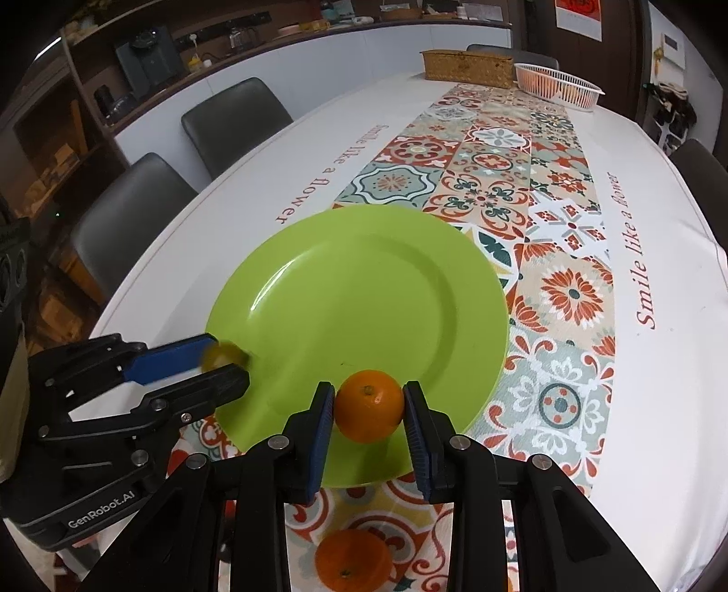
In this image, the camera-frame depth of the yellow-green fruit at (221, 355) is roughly 12.7cm.
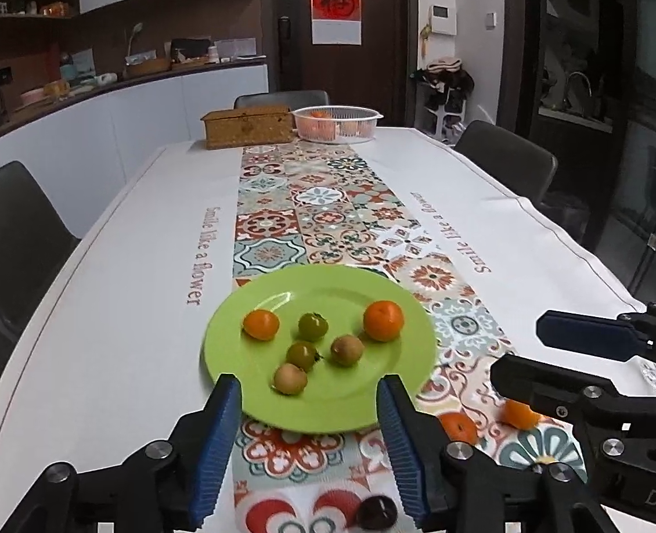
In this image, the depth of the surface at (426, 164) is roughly 84.1cm.
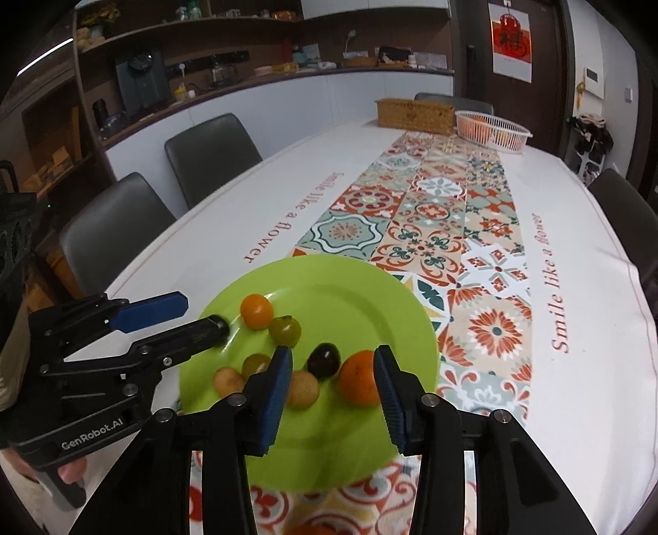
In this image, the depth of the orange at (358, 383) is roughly 15.5cm.
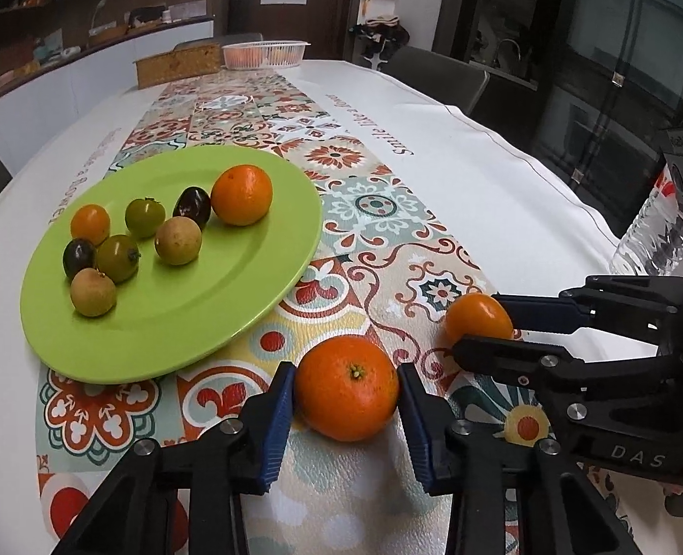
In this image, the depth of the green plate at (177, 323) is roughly 12.4cm.
